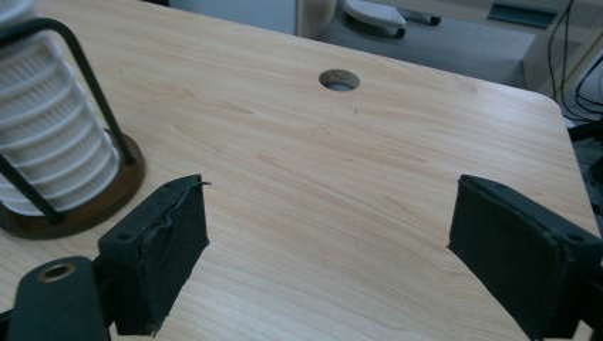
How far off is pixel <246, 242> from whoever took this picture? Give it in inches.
8.6 in.
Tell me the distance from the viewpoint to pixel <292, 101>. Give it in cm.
33.4 cm.
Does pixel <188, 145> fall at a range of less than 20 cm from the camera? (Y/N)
N.
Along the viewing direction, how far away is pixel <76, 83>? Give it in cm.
19.3 cm.
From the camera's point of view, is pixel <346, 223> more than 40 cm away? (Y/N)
N.
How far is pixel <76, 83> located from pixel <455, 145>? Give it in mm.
310 mm.
